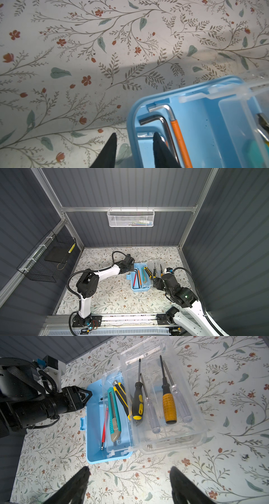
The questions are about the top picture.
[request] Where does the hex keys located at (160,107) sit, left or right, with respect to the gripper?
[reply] From what I can see, right.
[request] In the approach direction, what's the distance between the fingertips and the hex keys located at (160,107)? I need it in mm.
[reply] Something like 67 mm.
